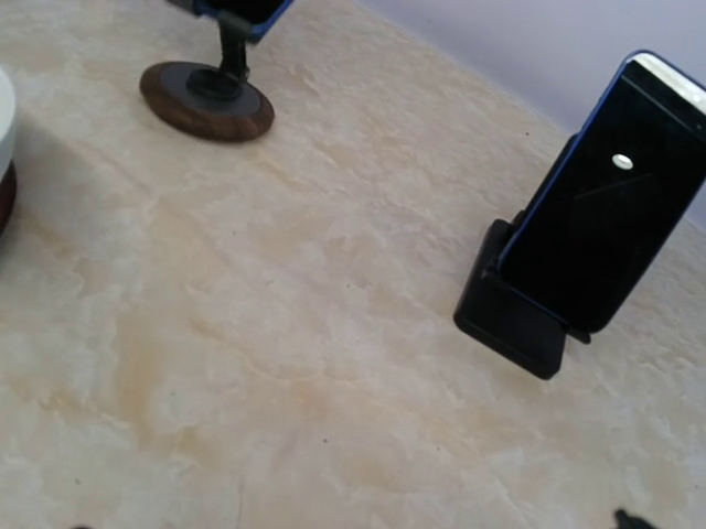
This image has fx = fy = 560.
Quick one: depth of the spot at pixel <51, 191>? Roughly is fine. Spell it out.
eleven inches
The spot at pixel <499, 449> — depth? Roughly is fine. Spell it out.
eleven inches
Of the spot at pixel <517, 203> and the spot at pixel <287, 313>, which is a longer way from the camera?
the spot at pixel <517, 203>
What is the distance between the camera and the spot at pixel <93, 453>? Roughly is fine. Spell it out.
eight inches
